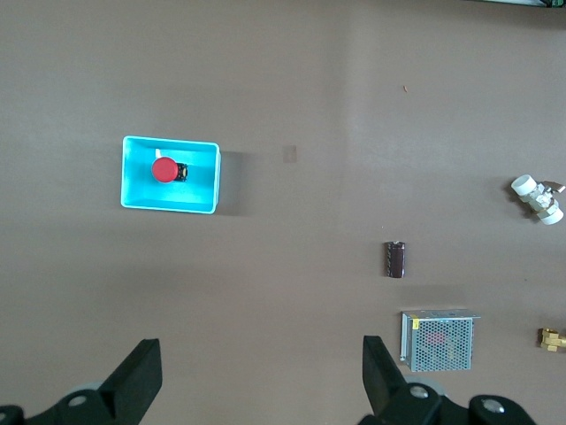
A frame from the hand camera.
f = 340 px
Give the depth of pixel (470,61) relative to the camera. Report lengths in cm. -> 59.5
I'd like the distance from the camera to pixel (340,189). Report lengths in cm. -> 60.7
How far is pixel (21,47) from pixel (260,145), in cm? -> 42.1
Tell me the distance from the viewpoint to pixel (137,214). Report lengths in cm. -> 59.6
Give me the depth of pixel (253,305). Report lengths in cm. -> 62.1
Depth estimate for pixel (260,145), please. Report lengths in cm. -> 59.4
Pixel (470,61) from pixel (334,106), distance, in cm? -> 25.3
